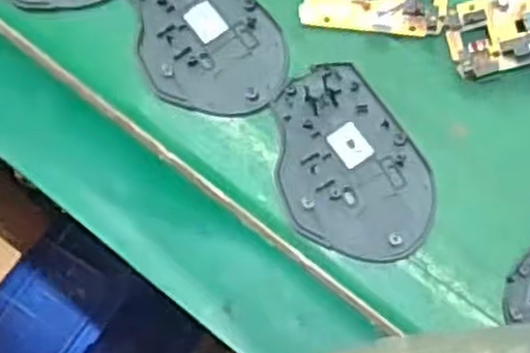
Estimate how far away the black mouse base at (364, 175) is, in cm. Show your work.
Endpoints: (354, 66), (354, 259)
Actual size ≈ 10.0 cm
Size in pixels = 259 - 66 = 193 px
Focal length ≈ 790 px
Depth = focal length · actual size / size in pixels = 790 · 10.0 / 193 = 40.9 cm
